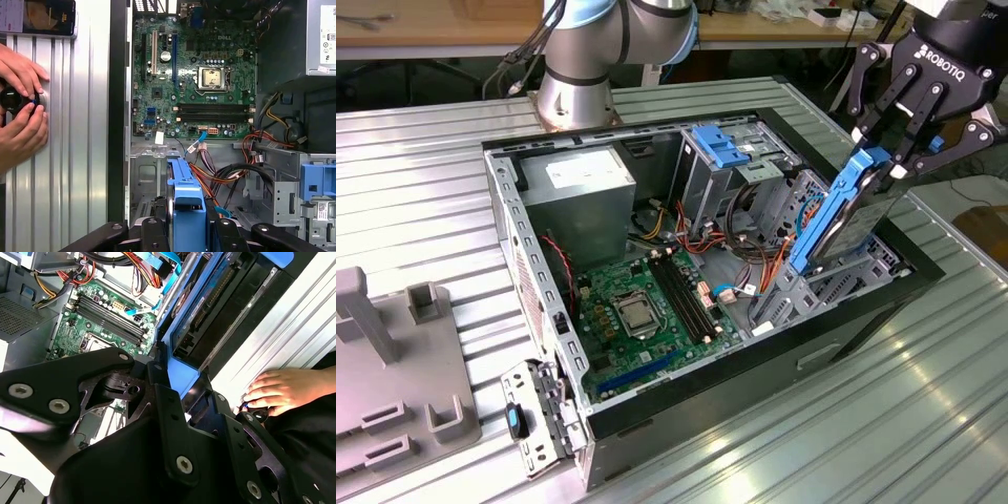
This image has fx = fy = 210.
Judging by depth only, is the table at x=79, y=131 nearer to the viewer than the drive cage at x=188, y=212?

No.

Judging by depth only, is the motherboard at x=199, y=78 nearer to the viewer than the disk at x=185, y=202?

No.

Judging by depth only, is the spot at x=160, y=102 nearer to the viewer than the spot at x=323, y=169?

No.

